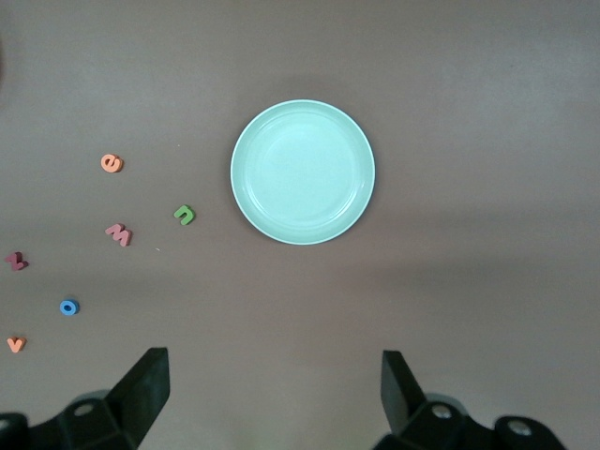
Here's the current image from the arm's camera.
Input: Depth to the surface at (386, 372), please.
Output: about 14.1 centimeters
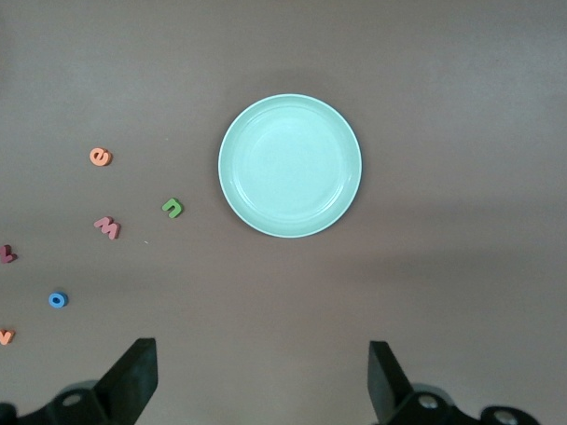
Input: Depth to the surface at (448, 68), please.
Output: about 49.3 centimeters
